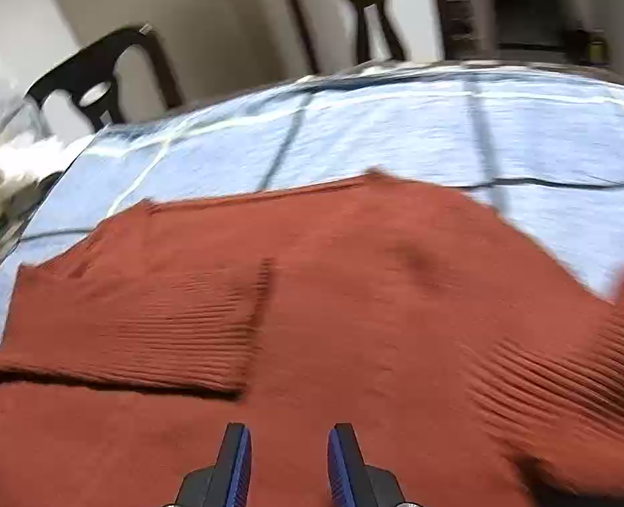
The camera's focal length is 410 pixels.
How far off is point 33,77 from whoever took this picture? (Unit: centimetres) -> 89.7 cm.
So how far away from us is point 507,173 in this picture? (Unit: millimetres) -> 235 mm.
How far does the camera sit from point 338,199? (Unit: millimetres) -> 251 mm.
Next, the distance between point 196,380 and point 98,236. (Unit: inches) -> 7.8 in.
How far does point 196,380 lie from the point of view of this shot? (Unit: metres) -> 0.171 m.
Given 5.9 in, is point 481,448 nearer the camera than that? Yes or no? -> Yes.
